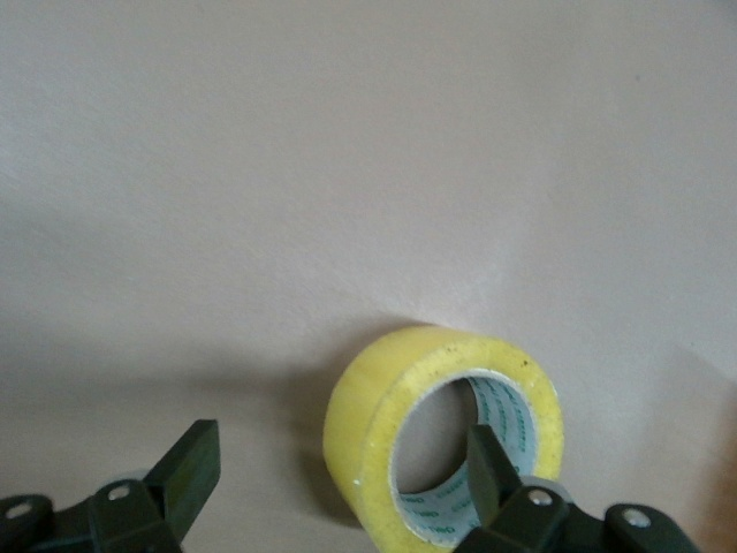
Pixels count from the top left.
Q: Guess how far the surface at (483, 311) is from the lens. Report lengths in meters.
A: 0.258 m
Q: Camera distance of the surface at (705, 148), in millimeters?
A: 332 mm
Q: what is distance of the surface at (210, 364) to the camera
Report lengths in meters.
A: 0.202 m
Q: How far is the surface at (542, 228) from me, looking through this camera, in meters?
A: 0.273 m
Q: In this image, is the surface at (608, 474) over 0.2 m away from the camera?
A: yes
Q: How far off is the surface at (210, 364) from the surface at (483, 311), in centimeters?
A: 15.0 cm
